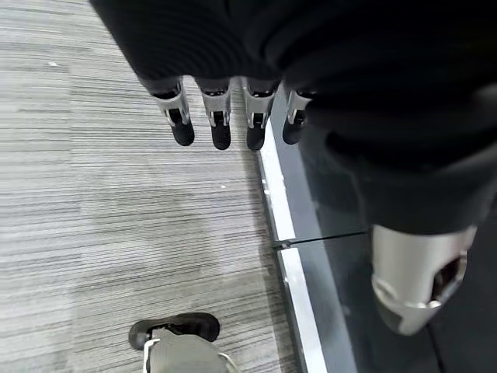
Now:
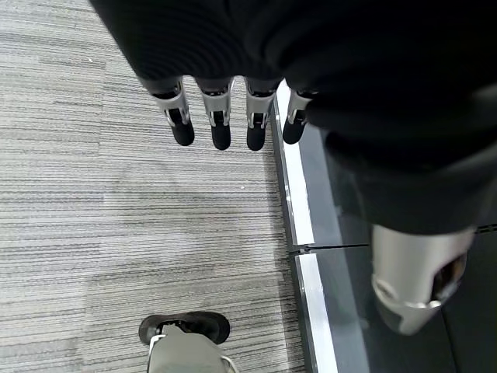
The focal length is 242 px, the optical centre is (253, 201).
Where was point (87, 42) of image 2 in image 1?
[47, 45]
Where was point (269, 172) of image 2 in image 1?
[248, 170]
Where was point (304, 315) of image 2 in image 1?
[289, 307]
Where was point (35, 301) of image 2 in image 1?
[18, 318]
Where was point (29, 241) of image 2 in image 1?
[5, 257]
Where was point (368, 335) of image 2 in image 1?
[350, 320]
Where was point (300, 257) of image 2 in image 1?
[283, 252]
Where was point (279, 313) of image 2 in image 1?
[267, 307]
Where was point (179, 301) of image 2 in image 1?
[168, 305]
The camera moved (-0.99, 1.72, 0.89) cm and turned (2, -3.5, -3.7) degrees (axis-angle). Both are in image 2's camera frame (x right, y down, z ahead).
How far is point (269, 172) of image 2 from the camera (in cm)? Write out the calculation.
Match in image 1: (248, 170)
Lens distortion: small
Without the rotation = (248, 170) rotated by (-2, 3.5, 3.7) degrees = (265, 179)
Shift in y = 179 - 172 = 7 px, too small to triangulate
Estimated depth ≈ 72.3 cm
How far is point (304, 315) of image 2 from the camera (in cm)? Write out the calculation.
Match in image 1: (289, 307)
Lens distortion: small
Without the rotation = (289, 307) rotated by (-2, 3.5, 3.7) degrees = (298, 321)
Shift in x = 298 - 304 = -6 px, too small to triangulate
Estimated depth ≈ 48.7 cm
